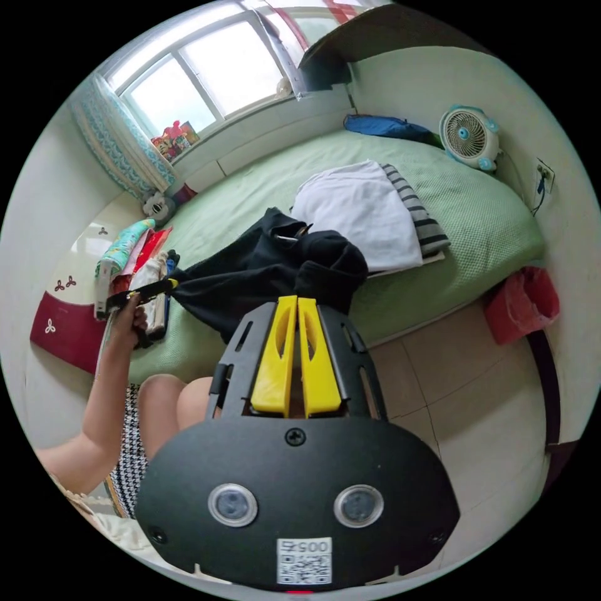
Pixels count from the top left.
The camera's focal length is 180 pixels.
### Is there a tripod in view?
No.

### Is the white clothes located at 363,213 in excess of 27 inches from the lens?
No.

